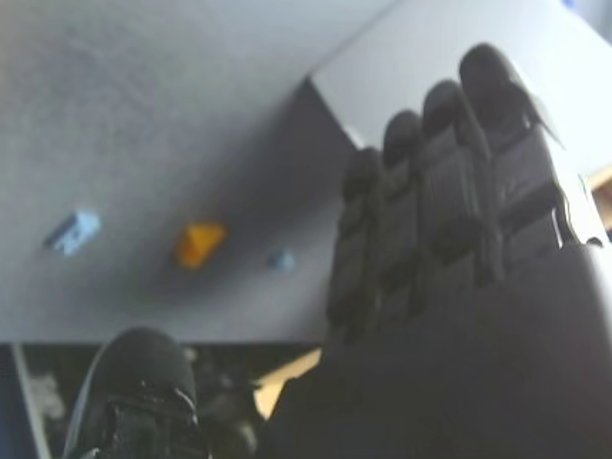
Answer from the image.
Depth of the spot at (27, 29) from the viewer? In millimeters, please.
227 millimeters.
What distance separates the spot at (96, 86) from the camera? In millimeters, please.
265 millimeters.
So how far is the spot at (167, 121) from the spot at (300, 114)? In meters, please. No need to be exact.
0.09 meters.
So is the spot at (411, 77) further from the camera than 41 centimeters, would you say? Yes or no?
No.
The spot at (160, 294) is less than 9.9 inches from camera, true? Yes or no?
No.
